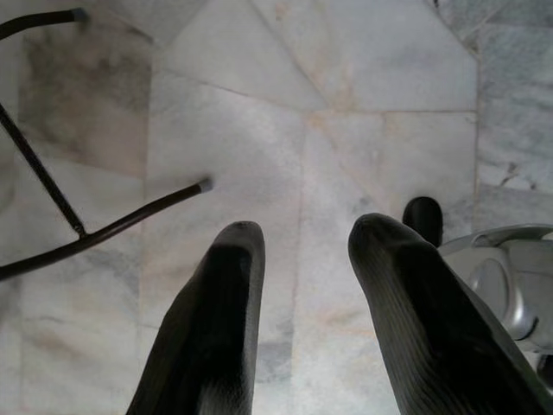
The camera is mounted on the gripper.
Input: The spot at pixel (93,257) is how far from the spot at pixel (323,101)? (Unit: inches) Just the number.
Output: 24
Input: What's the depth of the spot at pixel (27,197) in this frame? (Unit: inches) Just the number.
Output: 34
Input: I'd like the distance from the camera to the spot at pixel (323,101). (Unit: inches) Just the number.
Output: 27
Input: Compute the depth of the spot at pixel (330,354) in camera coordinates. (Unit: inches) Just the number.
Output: 27
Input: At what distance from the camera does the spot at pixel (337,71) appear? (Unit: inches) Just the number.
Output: 27
